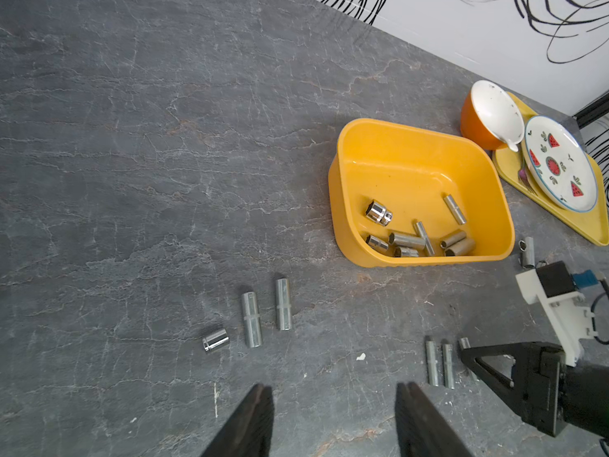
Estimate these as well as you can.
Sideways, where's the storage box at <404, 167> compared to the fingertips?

Right by 10.3cm

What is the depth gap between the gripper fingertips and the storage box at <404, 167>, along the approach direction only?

33.9cm

